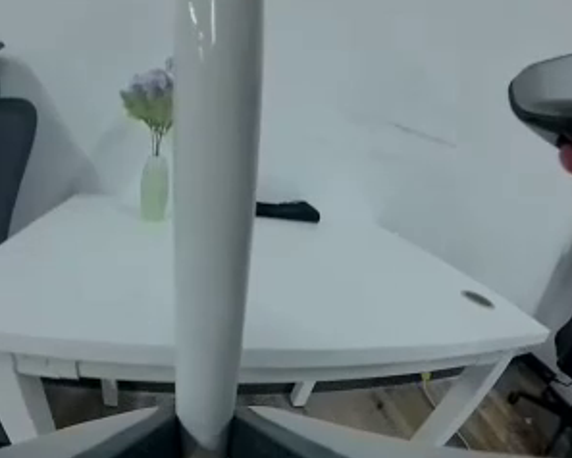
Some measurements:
depth of the spot at pixel (326, 199) relative to the spot at pixel (326, 228), how much more
0.131 meters.
How far is the spot at pixel (326, 199) away from the spot at pixel (407, 185)?
0.304 meters.
Say the depth of the spot at pixel (407, 185).
0.996 meters.
camera to the spot at pixel (276, 305) distance pls
0.331 meters.
Is the spot at pixel (449, 170) less than 0.62 meters out from the lens? (yes/no)
No.
How far back from the lens is the spot at pixel (47, 407)?
0.251 meters.
does the spot at pixel (426, 378) sit further than 0.7 meters away from the lens
(yes/no)
Yes.
